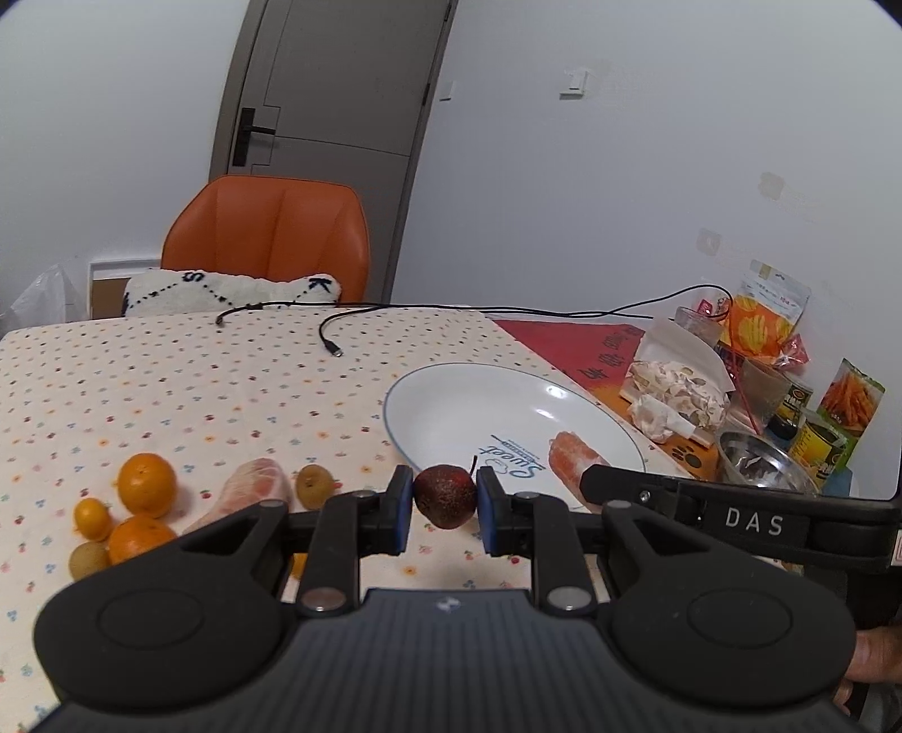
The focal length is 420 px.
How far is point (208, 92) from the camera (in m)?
1.10
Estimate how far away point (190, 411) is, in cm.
28.9
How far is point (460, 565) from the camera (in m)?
0.23
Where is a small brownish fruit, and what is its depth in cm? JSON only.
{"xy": [443, 489], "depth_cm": 14.0}
